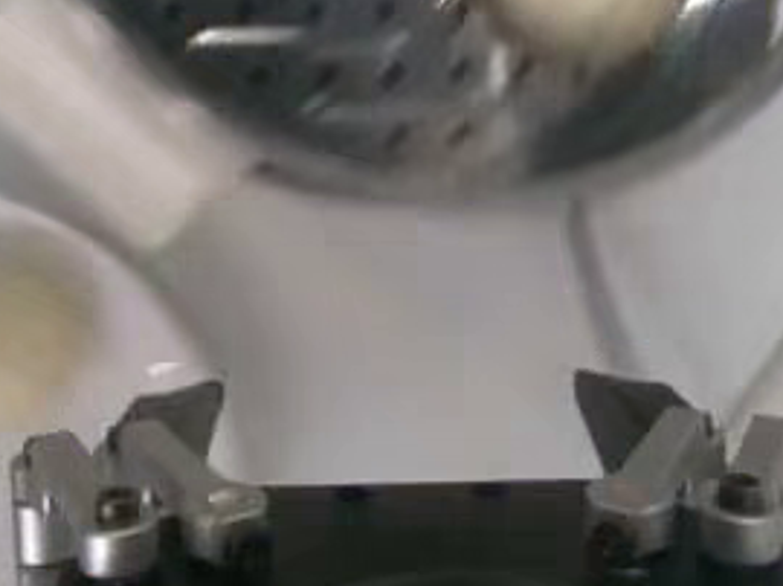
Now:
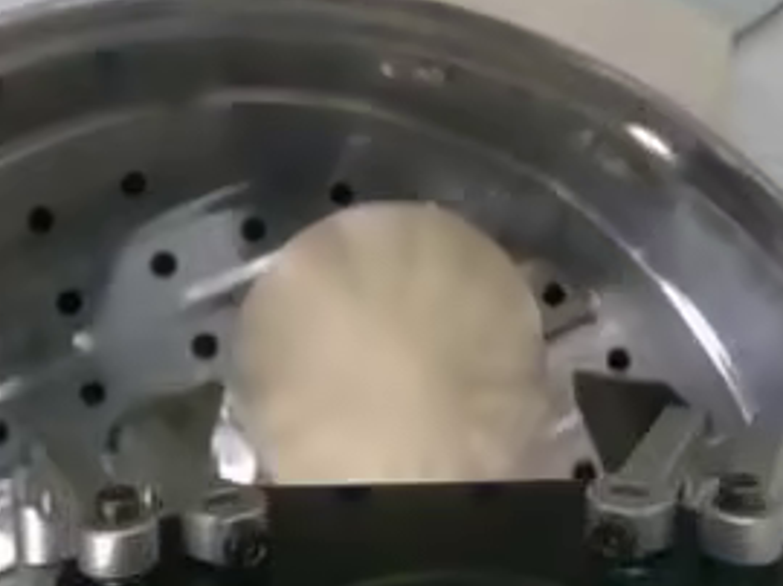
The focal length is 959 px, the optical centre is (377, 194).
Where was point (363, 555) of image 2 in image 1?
on the gripper
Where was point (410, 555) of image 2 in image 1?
on the gripper
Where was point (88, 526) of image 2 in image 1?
on the gripper
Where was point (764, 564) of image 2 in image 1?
on the gripper
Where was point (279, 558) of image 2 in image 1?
on the gripper
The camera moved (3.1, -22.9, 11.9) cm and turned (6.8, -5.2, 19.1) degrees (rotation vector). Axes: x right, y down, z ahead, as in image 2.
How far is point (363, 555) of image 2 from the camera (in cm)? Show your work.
In image 1: it moves with the camera, so can't triangulate
Depth by eye ≈ 14.7 cm
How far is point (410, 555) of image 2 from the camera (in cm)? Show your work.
In image 1: it moves with the camera, so can't triangulate
Depth by eye ≈ 14.8 cm
